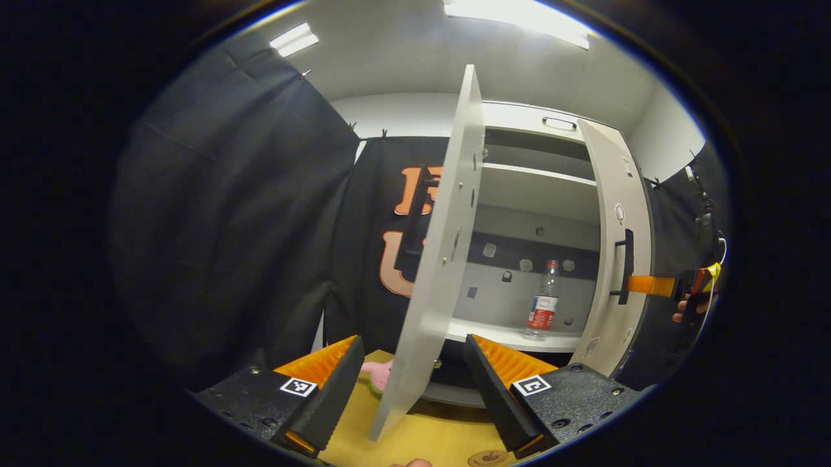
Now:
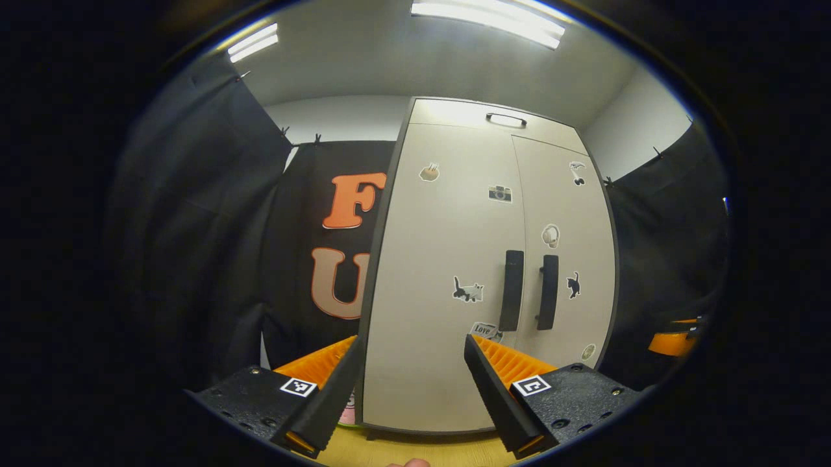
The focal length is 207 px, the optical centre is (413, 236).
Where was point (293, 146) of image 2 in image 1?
[361, 140]
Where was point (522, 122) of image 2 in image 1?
[572, 125]
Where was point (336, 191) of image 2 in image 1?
[406, 181]
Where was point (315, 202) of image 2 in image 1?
[387, 191]
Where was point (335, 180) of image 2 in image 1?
[405, 172]
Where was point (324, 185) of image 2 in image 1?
[394, 175]
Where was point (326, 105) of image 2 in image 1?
[386, 102]
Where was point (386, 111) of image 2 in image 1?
[444, 109]
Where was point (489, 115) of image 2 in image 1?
[544, 119]
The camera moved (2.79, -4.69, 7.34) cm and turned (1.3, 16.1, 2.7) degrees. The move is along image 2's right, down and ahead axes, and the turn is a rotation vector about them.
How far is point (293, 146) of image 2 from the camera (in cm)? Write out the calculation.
Same point in image 1: (361, 140)
Lens distortion: too large to triangulate
Depth ≈ 92.2 cm
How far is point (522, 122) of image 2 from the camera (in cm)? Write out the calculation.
Same point in image 1: (572, 125)
Lens distortion: too large to triangulate
Depth ≈ 43.0 cm
